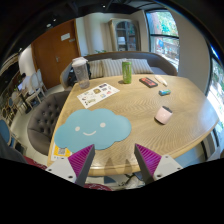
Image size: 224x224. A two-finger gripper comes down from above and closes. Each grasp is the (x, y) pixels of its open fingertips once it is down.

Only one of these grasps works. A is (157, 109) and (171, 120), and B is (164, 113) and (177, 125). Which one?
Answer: A

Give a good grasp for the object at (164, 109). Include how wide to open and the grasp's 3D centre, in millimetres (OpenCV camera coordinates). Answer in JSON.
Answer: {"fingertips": [[157, 110], [171, 120]], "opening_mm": 79, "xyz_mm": [220, 15, 320]}

